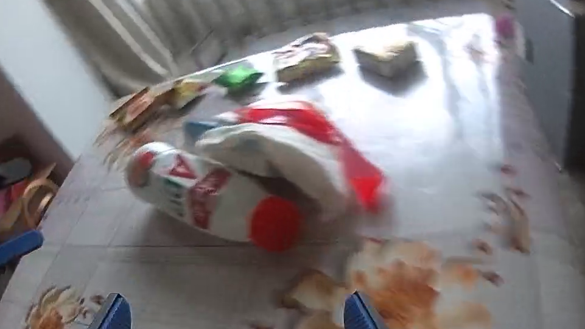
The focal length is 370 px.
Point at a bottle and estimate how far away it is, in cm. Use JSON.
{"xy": [223, 203], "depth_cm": 26.0}
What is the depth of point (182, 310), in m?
0.27
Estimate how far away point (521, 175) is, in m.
0.21
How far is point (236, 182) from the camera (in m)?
0.26
